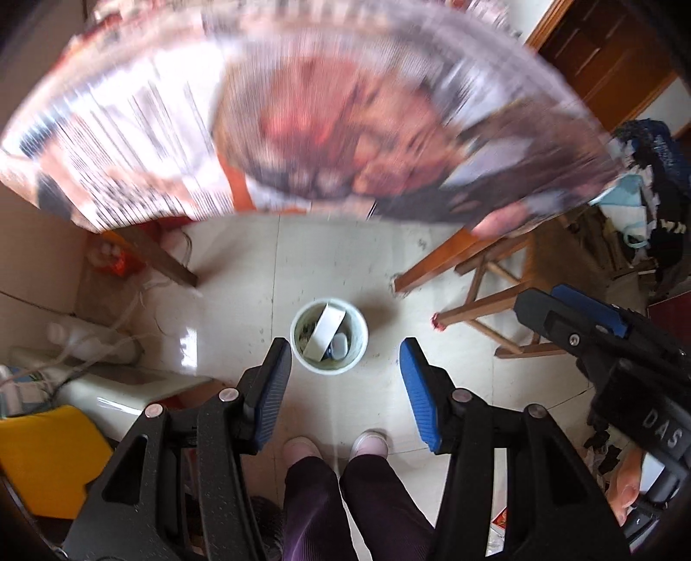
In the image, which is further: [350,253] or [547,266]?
[350,253]

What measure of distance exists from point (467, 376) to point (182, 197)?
3.059 ft

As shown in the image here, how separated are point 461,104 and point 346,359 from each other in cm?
60.2

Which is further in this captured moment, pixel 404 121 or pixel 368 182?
pixel 368 182

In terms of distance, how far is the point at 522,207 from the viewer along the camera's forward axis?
10.08 inches

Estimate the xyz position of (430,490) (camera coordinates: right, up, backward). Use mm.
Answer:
(300, -751, -680)

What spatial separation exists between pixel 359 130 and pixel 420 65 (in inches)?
2.63

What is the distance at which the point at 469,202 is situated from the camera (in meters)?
0.26

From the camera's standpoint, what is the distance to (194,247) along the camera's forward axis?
75.5 centimetres

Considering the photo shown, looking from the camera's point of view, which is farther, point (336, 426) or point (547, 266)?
point (336, 426)

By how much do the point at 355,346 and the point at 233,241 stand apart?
49.5 cm

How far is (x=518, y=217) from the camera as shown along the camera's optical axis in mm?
274

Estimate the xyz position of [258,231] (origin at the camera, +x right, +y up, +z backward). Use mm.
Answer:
(-276, 152, -808)

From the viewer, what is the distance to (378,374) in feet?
2.50

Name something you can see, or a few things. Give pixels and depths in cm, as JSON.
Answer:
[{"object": "small white waste bin", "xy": [329, 335], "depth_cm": 65.5}, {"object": "table", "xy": [302, 112], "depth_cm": 14.9}, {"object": "slanted wooden leg", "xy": [160, 259], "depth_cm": 50.9}, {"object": "wooden stool", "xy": [488, 298], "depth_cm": 57.1}, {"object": "cream floor tiles", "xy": [242, 268], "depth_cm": 76.9}]

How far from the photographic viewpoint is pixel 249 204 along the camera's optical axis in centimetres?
25.6

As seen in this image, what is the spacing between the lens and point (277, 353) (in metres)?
0.10

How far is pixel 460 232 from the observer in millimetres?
465
